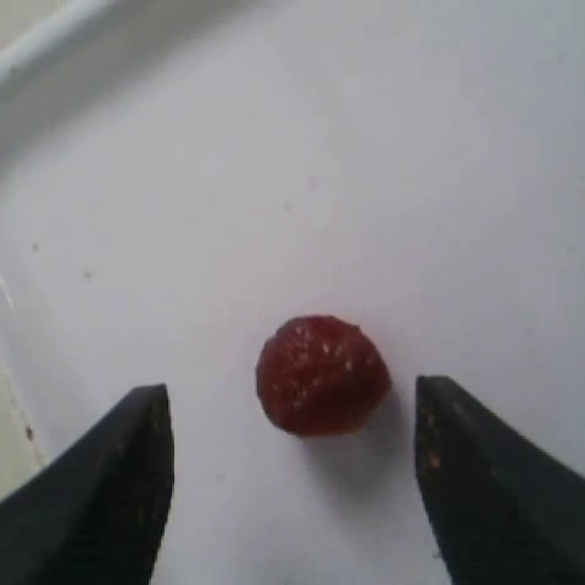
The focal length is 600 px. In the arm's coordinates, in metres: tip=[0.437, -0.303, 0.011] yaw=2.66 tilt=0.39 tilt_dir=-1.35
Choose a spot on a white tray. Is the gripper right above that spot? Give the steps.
White tray: at (168, 177)
Going straight down, the gripper lands at: (296, 416)
Offset right in the picture ≈ -0.038 m
Offset up in the picture ≈ 0.051 m
Picture right, in the arm's axes = (cos(yaw), sin(yaw)) = (cos(2.66), sin(2.66)) = (-0.886, 0.463)
Picture up, in the arm's axes = (-sin(yaw), cos(yaw)) = (-0.463, -0.886)
Move = offset right * picture right + offset up * picture up = -0.038 * (-0.886, 0.463) + 0.051 * (-0.463, -0.886) = (0.010, -0.063) m
Target = tip + move = (0.437, -0.303) + (0.010, -0.063) = (0.447, -0.366) m
Distance to move = sqrt(0.010^2 + (-0.063)^2) = 0.064 m
Lined up (within 0.02 m)? 0.064 >= 0.02, so no
